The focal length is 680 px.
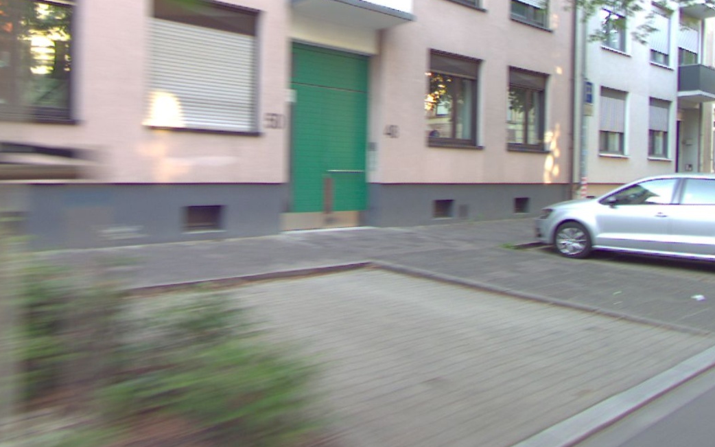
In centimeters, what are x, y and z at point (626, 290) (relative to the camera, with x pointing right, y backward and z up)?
(302, -846, -72)

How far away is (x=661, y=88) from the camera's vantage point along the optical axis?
2354 cm

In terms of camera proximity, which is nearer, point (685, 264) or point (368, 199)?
point (685, 264)

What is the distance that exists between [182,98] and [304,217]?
330 cm

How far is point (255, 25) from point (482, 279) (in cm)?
528

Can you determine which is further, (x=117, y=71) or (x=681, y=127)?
(x=681, y=127)

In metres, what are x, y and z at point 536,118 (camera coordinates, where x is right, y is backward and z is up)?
(4.62, -18.68, 2.67)

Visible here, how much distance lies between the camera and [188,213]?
10166 millimetres

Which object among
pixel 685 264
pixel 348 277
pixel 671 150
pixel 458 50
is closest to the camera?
pixel 348 277

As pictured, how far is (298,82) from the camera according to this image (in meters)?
11.8

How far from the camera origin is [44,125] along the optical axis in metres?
8.05

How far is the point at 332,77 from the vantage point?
1242cm

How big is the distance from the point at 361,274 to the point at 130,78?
403 centimetres

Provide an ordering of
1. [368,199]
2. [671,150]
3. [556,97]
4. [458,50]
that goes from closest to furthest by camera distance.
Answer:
[368,199] < [458,50] < [556,97] < [671,150]

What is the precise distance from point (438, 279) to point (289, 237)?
2930mm

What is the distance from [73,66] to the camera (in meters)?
8.41

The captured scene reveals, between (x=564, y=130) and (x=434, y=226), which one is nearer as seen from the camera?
(x=434, y=226)

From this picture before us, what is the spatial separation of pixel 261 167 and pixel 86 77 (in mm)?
3311

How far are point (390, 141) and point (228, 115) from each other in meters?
3.85

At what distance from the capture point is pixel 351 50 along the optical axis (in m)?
12.8

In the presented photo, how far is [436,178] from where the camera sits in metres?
14.6

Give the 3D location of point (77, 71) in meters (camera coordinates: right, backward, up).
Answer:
(-3.66, -8.41, 1.91)

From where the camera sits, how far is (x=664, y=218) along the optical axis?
437 inches
